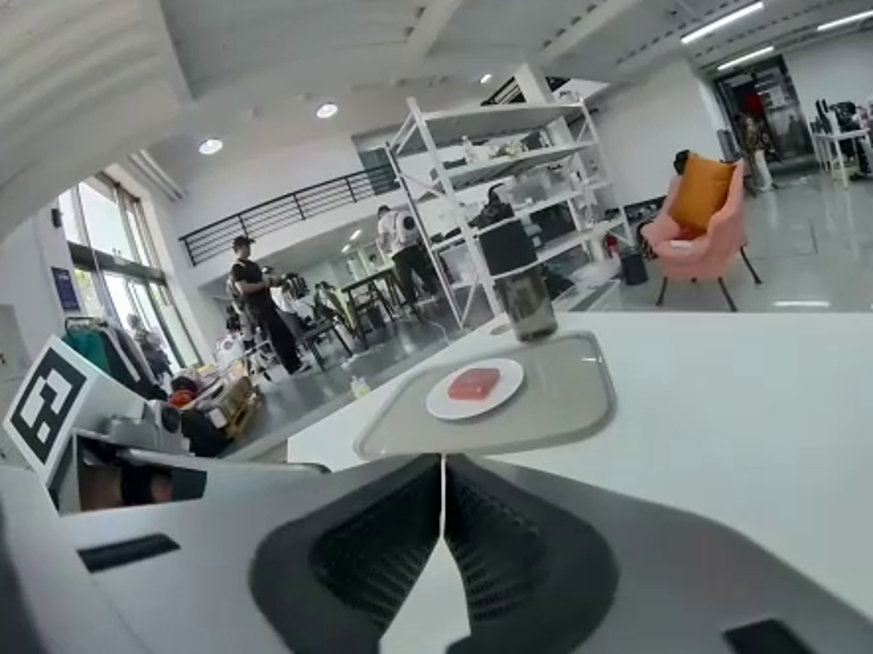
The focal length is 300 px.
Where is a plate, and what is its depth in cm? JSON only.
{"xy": [442, 406], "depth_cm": 43.0}
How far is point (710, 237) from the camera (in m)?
1.442
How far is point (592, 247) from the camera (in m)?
3.197
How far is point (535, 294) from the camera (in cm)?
51.1
